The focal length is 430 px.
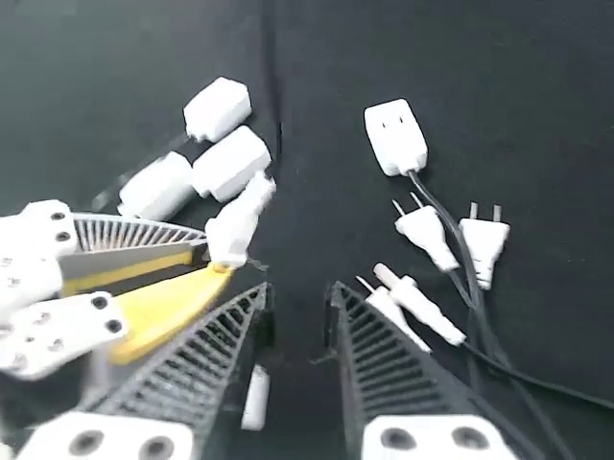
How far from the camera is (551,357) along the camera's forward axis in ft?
0.669

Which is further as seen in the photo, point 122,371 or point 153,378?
point 122,371

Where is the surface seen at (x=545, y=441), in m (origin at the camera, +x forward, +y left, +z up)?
(0.187, -0.105, -0.093)

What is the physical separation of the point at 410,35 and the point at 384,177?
5.33 inches

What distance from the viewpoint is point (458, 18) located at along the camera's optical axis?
335 millimetres

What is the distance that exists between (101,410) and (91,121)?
0.353 metres

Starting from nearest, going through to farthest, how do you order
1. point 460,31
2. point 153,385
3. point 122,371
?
point 153,385 → point 122,371 → point 460,31

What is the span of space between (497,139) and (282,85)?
165 mm

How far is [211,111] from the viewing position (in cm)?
31.8

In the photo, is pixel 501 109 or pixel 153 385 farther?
pixel 501 109

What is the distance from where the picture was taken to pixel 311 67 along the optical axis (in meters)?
0.348

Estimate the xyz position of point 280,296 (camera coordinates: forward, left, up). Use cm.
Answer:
(25.2, 1.2, -4.2)

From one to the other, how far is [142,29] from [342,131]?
26.1cm

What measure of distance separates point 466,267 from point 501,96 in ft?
0.424

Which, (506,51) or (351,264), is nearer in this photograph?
(351,264)

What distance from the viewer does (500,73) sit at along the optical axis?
0.978 feet

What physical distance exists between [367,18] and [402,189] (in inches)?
6.86

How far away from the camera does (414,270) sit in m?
0.240

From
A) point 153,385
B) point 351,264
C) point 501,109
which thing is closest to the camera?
point 153,385

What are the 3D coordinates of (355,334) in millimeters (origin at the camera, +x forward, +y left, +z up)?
(103, -13, -26)

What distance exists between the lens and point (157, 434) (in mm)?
74

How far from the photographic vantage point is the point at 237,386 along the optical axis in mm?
99

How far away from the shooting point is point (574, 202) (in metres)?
0.239
